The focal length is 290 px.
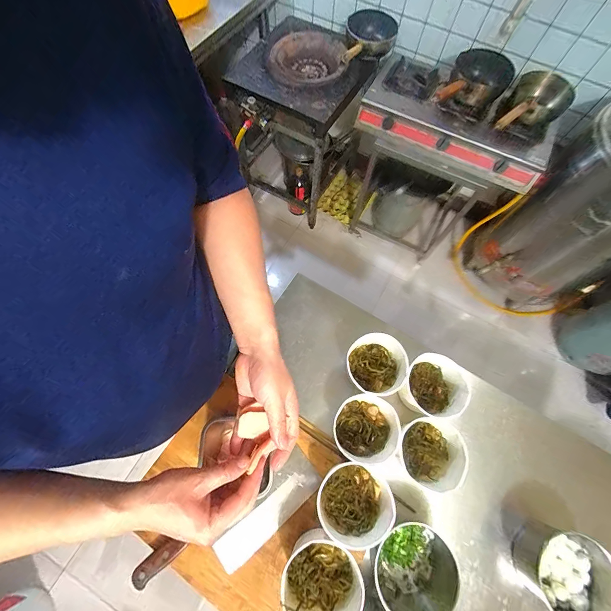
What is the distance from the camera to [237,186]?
39.2 cm

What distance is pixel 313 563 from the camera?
46.1 centimetres

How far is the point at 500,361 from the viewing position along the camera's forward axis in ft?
5.338

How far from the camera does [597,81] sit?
110.5cm

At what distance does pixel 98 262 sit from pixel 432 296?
1636 mm

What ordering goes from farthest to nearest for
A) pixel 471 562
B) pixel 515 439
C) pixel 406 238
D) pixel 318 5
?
pixel 406 238, pixel 318 5, pixel 515 439, pixel 471 562

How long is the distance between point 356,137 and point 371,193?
0.306m

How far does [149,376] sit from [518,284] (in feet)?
5.121

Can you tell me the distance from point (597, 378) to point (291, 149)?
1.815 metres

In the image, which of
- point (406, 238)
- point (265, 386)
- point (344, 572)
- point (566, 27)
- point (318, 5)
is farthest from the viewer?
point (406, 238)

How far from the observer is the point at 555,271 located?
4.006ft

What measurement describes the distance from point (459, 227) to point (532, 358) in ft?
2.762

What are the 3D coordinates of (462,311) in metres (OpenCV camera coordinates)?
(0.859, 0.031, 1.603)

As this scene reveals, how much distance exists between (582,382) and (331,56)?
1.839 meters

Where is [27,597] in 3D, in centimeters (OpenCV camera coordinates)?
(-103.2, 108.5, 108.9)

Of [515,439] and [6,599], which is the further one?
[6,599]

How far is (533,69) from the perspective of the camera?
44.55 inches

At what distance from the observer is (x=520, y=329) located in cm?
154.4

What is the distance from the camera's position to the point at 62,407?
0.749ft

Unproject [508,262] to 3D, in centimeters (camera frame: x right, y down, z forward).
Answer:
(92.1, -19.7, 133.2)

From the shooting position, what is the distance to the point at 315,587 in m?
0.457

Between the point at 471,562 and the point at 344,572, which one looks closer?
the point at 344,572

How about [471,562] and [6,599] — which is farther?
[6,599]
